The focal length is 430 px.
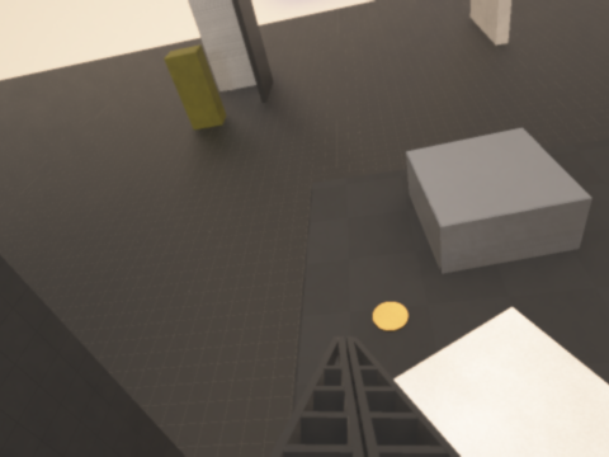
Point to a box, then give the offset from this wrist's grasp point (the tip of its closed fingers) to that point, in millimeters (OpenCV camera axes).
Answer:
(495, 201), offset (91, -61, 68)

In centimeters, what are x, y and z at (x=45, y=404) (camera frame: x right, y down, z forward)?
(-29.4, 20.0, 49.1)

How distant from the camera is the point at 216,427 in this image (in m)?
1.06

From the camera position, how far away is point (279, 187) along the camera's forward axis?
185.4cm

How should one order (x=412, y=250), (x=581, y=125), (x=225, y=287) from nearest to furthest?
(x=412, y=250), (x=225, y=287), (x=581, y=125)

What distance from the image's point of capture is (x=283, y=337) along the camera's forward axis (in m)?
1.23

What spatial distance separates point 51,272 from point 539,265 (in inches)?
74.56

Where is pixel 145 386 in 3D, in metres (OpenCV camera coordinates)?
(-0.447, 0.444, 1.208)

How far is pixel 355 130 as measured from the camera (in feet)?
6.91

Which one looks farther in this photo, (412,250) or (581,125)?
(581,125)

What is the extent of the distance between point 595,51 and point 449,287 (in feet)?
8.61

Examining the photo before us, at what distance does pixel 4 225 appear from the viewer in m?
2.13

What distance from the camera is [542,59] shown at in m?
2.27

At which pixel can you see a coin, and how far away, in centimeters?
(390,316), 23.6 centimeters

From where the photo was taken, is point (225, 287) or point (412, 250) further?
point (225, 287)

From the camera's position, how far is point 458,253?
24.3 centimetres

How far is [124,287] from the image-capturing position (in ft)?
5.12

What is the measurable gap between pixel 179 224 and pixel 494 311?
1699mm

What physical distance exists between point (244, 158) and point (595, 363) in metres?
2.03
